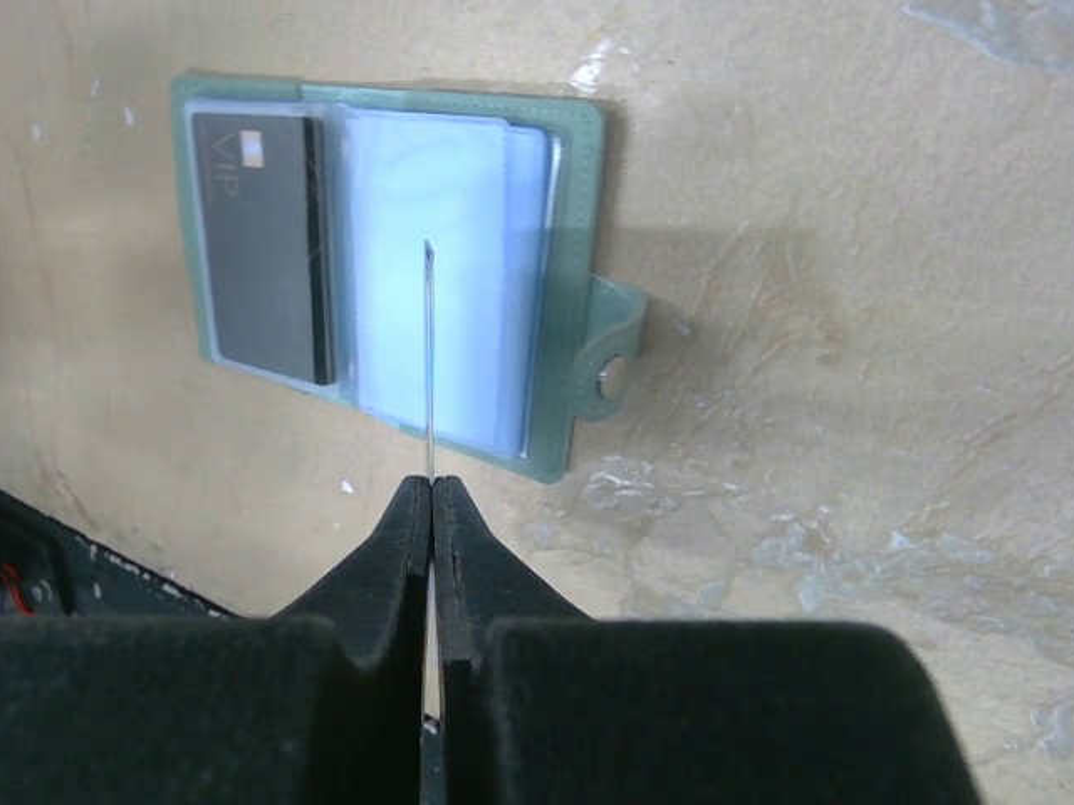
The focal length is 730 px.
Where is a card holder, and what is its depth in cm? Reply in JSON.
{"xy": [334, 175], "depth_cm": 21.5}
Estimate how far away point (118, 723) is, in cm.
3.1
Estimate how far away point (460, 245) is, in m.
0.20
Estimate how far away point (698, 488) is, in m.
0.19
